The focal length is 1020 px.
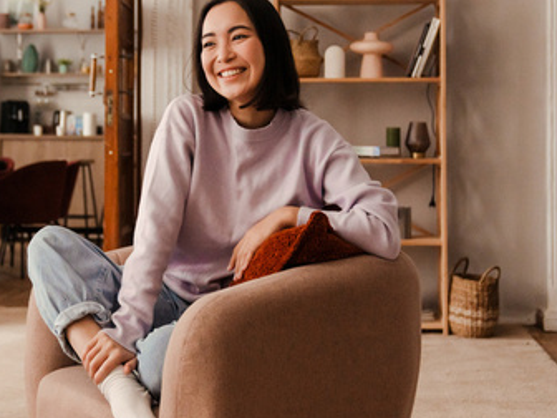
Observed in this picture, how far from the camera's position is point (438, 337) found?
470 centimetres

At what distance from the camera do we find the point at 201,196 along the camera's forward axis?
6.57 feet

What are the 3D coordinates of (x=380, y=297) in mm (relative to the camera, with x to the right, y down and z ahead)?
(176, 154, 1770)

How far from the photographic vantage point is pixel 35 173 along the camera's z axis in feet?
22.1

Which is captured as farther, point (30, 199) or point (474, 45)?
point (30, 199)

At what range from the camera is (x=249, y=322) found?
5.21ft

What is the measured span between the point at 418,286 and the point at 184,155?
52 centimetres

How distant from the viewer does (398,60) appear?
5144 millimetres

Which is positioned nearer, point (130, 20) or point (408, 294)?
point (408, 294)

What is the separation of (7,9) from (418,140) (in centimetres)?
609

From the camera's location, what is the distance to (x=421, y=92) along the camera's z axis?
16.8ft

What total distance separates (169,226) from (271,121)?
303 millimetres

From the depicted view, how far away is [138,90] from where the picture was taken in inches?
205

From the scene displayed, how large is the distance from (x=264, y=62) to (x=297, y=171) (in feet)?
0.73

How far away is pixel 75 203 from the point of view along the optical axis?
8831 mm

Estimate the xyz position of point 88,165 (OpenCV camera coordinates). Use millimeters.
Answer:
(-1617, -374, 8626)

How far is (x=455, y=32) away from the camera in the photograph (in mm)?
5081

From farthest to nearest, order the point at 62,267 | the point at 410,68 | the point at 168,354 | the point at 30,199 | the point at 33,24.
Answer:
the point at 33,24
the point at 30,199
the point at 410,68
the point at 62,267
the point at 168,354

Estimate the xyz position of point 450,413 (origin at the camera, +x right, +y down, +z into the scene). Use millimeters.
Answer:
(538, 643, 3201)

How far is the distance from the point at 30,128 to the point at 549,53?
587cm

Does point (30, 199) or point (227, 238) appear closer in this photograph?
point (227, 238)

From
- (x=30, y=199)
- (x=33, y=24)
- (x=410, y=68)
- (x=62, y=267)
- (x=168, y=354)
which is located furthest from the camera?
(x=33, y=24)

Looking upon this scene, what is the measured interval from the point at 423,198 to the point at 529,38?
0.92m
